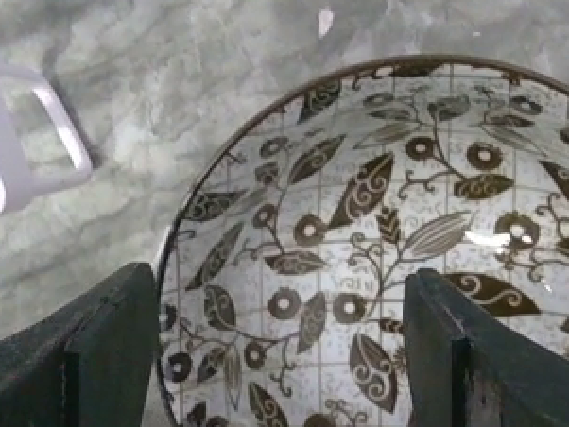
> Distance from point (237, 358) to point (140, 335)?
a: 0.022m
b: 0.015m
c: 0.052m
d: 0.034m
c
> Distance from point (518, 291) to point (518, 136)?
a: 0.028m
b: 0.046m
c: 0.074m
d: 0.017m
b
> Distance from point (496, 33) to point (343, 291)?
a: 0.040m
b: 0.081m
b
